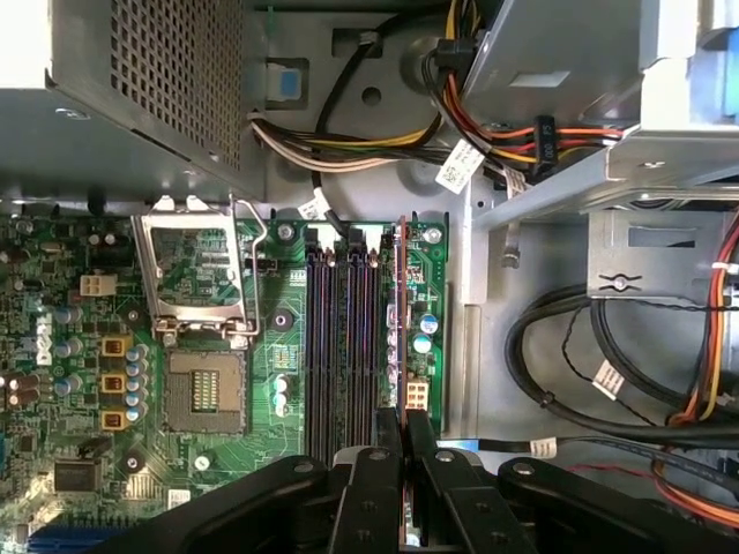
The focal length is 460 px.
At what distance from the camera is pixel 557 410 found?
0.222 m

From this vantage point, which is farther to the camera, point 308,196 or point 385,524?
point 308,196

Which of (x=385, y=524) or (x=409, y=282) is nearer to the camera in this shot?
(x=385, y=524)

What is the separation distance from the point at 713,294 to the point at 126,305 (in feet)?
0.852

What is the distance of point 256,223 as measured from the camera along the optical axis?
0.224 meters

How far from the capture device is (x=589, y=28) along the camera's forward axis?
0.422ft

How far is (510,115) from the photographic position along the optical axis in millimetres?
201

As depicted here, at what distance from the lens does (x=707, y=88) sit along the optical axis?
0.077 meters

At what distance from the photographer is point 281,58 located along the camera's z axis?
23.2cm

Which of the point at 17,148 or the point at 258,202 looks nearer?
the point at 17,148

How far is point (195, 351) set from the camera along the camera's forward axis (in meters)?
0.227

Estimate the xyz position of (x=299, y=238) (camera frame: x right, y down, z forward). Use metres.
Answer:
(-0.035, -0.021, 0.224)

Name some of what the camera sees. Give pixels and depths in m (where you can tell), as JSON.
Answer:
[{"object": "motherboard", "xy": [105, 347], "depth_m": 0.221}, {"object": "ram", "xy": [401, 313]}]

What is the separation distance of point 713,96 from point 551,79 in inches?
3.78

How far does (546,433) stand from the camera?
0.239 meters

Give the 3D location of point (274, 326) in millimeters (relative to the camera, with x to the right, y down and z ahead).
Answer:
(-48, 22, 226)

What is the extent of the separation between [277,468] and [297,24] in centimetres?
21.6

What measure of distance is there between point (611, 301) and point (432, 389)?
10.3 cm
